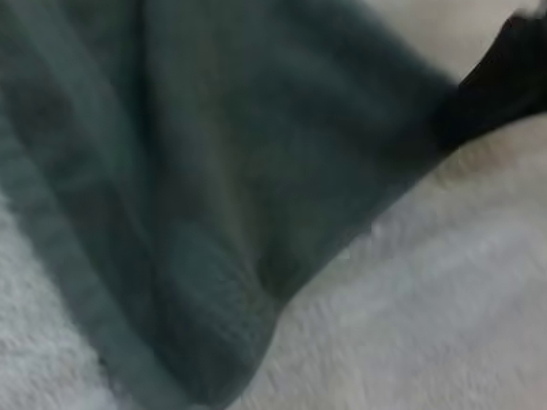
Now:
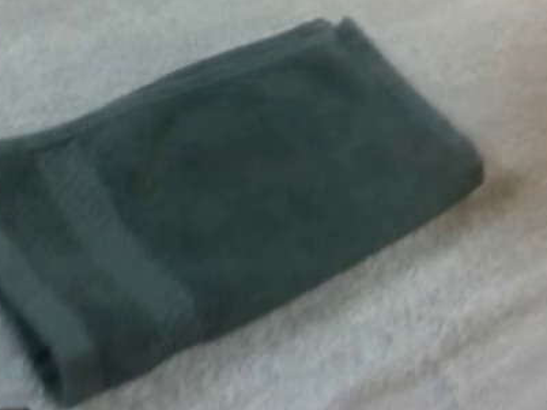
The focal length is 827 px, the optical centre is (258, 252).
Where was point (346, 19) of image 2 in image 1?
out of view
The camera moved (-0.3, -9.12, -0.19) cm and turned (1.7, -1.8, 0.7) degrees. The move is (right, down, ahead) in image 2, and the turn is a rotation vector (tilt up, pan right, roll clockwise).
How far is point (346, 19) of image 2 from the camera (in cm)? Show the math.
Same point in image 1: out of view, so can't triangulate
Depth by eye ~ 50.9 cm
